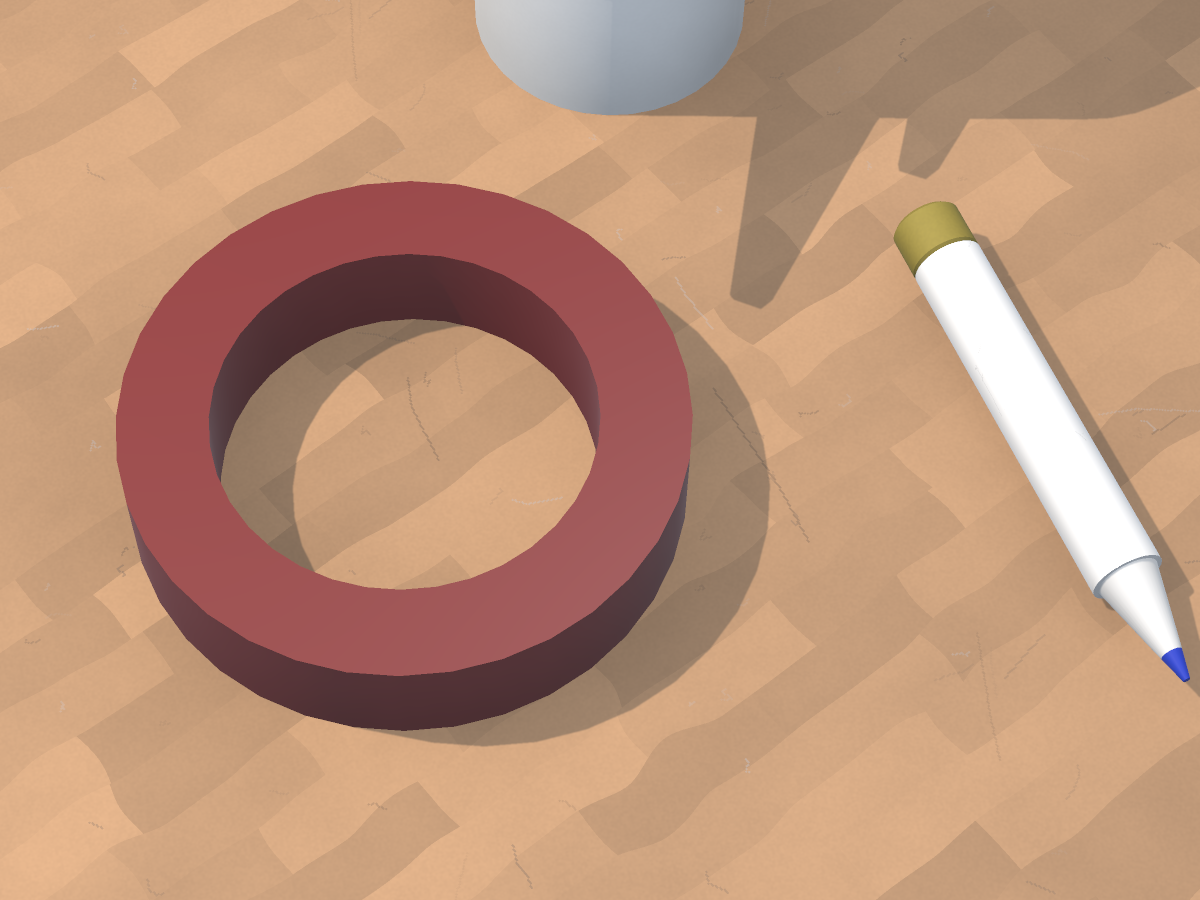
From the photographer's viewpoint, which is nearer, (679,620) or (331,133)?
(679,620)

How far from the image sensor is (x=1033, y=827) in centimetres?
54.2

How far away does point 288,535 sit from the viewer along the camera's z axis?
57.1 cm

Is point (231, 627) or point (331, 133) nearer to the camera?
point (231, 627)

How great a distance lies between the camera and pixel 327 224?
580 millimetres

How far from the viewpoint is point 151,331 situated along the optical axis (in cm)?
56.7

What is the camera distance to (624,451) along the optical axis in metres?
0.555

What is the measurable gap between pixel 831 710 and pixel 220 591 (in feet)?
0.391

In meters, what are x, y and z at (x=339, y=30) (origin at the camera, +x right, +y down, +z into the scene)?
(-0.058, -0.093, 0.636)

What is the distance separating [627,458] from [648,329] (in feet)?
0.098

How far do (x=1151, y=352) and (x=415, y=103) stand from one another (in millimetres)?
167

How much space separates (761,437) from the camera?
0.585m

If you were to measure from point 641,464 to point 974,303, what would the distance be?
8.2cm

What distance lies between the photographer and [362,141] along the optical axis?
2.036ft

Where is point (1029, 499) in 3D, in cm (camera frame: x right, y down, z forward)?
(8.6, 1.0, 57.8)

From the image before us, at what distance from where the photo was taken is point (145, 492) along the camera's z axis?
54.8cm

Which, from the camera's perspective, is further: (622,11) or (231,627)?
(622,11)
